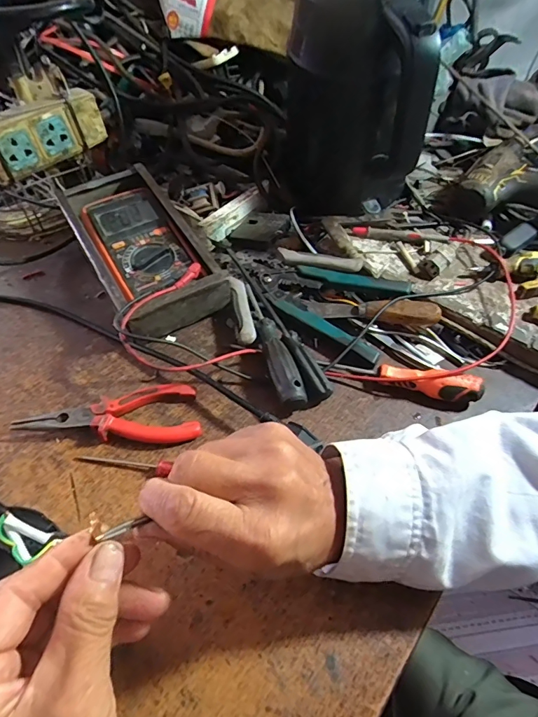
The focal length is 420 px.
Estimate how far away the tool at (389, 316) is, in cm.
44.1
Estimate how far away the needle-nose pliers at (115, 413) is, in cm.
35.8
